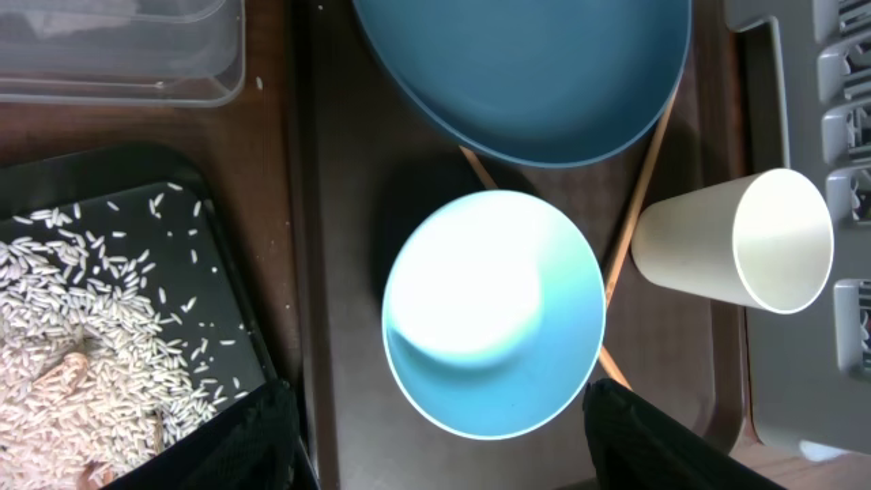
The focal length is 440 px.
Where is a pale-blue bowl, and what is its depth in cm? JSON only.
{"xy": [487, 392], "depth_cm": 23.7}
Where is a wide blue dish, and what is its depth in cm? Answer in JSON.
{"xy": [542, 76], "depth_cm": 27.6}
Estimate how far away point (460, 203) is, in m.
0.205
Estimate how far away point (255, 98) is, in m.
0.220
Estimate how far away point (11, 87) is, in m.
0.187
